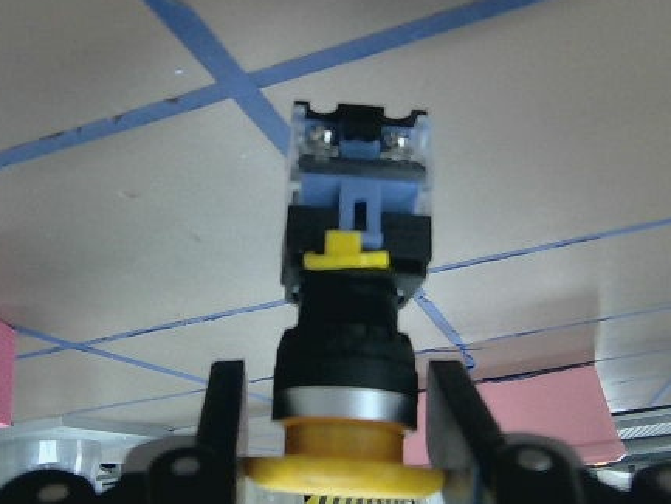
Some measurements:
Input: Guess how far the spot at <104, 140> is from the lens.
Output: 24.9 centimetres.
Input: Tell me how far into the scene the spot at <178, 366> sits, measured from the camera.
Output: Depth: 60.8 centimetres.
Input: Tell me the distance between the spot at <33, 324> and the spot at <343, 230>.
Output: Around 36.7 centimetres, point to point.
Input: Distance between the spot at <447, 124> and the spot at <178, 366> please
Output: Somewhere around 40.3 centimetres.
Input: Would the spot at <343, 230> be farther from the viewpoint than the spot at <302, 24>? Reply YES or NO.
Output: NO.
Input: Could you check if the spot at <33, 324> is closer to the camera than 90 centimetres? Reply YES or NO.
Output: YES.
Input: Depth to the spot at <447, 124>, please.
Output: Close to 27.4 centimetres.
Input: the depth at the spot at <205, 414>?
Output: The camera is 12.5 centimetres from the spot at <205, 414>.
